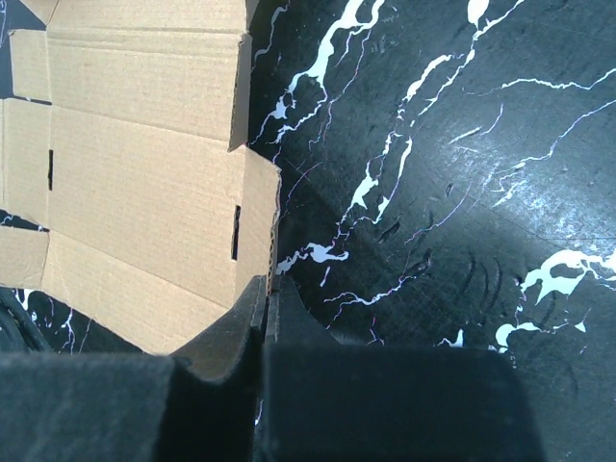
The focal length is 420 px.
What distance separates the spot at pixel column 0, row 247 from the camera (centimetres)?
~29.8 centimetres

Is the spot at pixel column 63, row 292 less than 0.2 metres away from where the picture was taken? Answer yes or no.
no

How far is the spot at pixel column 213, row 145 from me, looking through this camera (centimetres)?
~21.2 centimetres

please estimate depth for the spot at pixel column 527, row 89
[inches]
~7.1 inches

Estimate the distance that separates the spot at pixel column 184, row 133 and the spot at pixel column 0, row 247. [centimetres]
~19.1 centimetres

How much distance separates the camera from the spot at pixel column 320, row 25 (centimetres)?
~22.0 centimetres

